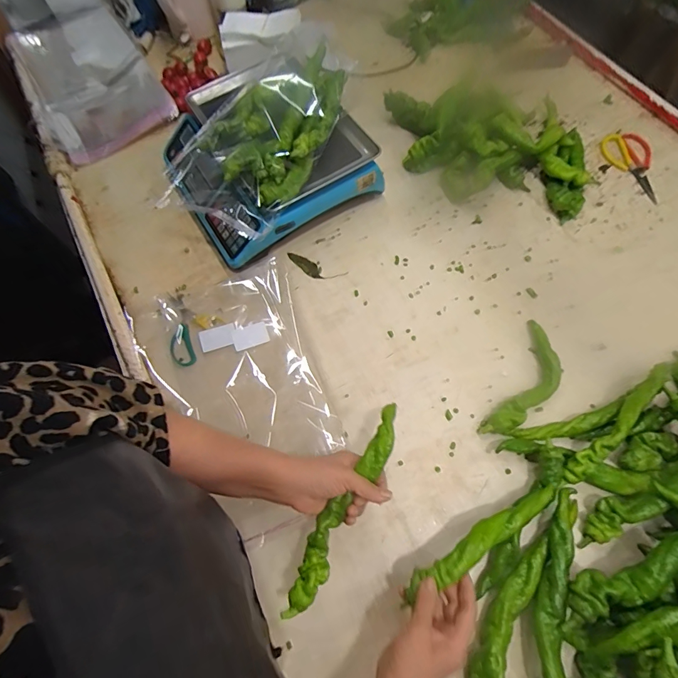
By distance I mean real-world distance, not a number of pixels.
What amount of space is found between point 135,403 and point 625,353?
72.3cm

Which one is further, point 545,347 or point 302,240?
point 302,240

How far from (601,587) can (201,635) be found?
46.5cm

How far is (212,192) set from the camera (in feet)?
2.183

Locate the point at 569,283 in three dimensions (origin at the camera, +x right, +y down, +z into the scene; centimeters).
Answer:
(41.6, -10.0, 70.8)

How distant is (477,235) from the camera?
0.747 meters

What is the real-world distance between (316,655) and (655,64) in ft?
7.471

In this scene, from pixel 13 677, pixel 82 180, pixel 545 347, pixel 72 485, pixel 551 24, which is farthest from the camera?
pixel 551 24

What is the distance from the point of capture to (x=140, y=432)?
337 millimetres

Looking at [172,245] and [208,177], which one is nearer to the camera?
[208,177]

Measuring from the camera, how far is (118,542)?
0.777 ft

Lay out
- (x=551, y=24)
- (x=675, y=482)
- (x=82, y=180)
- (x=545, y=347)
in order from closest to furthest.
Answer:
(x=675, y=482) < (x=545, y=347) < (x=82, y=180) < (x=551, y=24)

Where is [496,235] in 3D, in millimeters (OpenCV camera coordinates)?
(299, -196, 743)

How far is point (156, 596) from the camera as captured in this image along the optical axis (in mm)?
235

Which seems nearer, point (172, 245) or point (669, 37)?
point (172, 245)

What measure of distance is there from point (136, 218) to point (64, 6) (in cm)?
73.8

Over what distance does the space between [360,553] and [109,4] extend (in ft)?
4.597

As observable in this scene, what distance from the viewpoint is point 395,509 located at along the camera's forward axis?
1.854ft

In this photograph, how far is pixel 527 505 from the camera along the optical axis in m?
0.502

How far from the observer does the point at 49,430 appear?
263 millimetres

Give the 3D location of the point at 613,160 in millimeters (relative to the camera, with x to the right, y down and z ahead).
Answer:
(568, -371, 812)

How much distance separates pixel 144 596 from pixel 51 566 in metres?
0.054

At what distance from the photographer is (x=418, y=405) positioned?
62.6 centimetres
